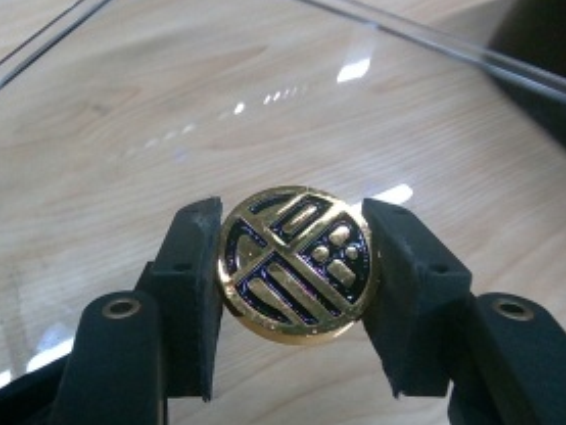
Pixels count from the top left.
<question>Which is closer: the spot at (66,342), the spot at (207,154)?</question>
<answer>the spot at (66,342)</answer>
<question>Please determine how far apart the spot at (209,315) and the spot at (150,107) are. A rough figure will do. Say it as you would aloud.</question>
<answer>sixteen centimetres</answer>
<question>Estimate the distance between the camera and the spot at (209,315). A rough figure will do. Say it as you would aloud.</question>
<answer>eight centimetres</answer>
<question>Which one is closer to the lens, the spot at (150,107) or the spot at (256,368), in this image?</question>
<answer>the spot at (256,368)</answer>
